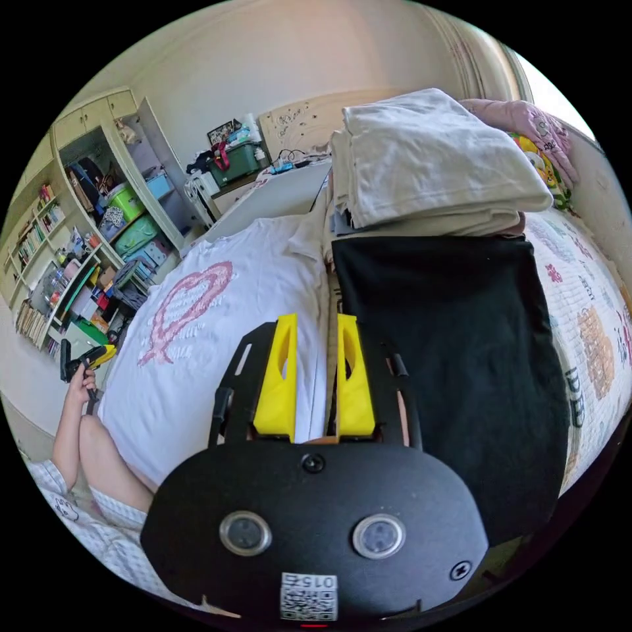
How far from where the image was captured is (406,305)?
35.9 centimetres

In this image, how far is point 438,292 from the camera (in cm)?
34.7

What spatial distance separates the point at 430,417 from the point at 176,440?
618 millimetres

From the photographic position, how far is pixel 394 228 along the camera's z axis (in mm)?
398

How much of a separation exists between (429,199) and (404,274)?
183 millimetres

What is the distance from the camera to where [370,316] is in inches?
14.85

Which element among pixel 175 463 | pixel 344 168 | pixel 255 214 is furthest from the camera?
pixel 255 214

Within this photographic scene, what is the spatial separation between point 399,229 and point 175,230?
5324mm

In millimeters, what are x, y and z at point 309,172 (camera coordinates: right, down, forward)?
(-99, -1700, 1711)

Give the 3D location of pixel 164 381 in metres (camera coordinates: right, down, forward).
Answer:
(-0.534, 0.203, 0.496)

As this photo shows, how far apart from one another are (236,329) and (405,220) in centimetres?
55.2

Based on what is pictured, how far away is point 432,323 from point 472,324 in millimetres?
89

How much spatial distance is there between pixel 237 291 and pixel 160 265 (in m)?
4.67

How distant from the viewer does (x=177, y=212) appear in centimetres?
380.0

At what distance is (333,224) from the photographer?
555 millimetres

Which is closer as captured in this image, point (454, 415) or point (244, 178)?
point (454, 415)

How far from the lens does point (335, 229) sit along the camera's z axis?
514 millimetres

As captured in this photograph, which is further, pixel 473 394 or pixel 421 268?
pixel 421 268

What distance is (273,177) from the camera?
2181 mm

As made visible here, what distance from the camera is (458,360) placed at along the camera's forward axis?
27.9cm

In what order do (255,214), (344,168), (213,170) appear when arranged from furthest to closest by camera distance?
1. (213,170)
2. (255,214)
3. (344,168)

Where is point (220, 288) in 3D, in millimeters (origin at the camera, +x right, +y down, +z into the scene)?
(-398, -139, 694)

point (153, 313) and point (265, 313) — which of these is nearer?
point (265, 313)
